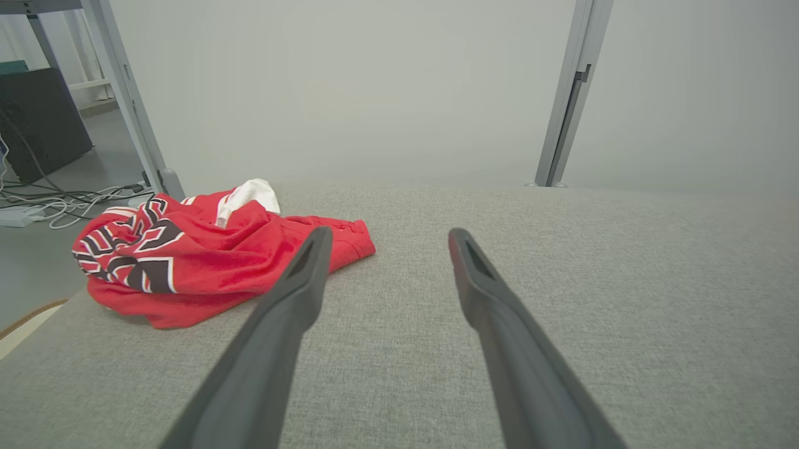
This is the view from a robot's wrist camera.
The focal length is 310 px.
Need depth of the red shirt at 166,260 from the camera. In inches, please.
8.7 inches
